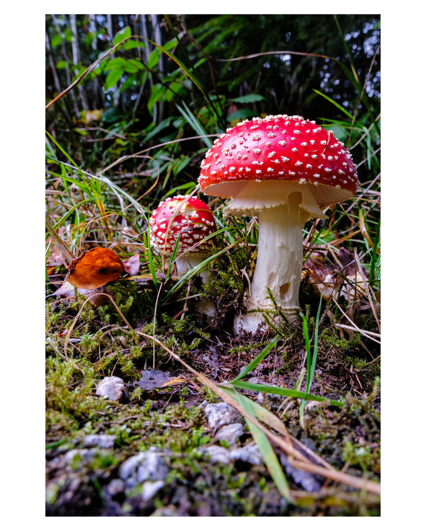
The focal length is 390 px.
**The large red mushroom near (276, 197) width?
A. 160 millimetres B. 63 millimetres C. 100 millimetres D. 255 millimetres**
C

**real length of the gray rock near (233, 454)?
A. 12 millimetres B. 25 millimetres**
B

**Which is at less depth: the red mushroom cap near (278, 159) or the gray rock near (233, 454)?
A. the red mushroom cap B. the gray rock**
B

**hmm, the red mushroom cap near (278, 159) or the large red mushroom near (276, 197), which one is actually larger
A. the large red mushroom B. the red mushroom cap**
A

